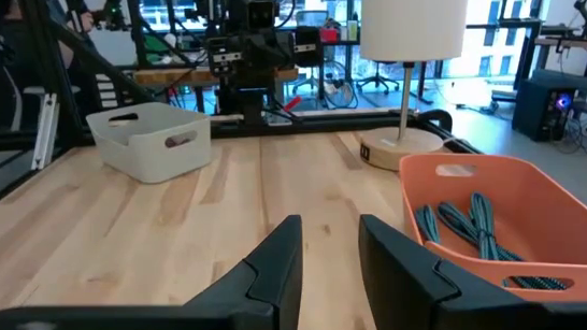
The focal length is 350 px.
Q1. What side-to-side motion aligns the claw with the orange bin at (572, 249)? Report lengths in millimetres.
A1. right by 222

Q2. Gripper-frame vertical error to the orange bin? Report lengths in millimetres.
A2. down by 112

